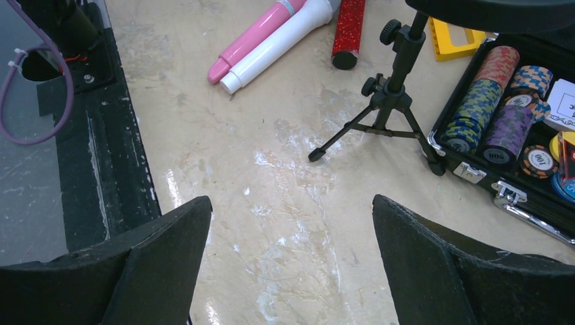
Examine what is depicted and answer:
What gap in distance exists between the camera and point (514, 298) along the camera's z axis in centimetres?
5.4

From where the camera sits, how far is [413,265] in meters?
0.10

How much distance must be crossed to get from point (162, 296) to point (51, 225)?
367mm

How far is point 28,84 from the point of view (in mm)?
456

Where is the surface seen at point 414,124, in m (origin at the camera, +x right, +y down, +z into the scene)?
(0.137, -0.047, 0.329)

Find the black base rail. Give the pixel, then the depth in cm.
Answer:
(101, 135), 41.3 cm

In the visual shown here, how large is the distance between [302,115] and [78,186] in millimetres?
309

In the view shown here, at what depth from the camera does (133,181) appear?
382mm

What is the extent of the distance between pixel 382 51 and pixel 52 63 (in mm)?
529

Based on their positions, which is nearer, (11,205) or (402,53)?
(402,53)

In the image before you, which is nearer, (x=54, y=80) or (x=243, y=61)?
(x=243, y=61)

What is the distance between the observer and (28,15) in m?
0.39

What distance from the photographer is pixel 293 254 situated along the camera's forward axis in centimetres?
33.6

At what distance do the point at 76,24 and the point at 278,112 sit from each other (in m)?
0.33

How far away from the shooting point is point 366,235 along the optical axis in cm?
34.0

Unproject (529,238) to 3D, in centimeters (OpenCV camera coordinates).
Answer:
(26.7, 8.2, 32.9)

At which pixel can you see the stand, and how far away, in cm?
(390, 101), 31.2 cm

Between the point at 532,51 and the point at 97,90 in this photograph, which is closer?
the point at 532,51

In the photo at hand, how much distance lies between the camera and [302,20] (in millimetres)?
442
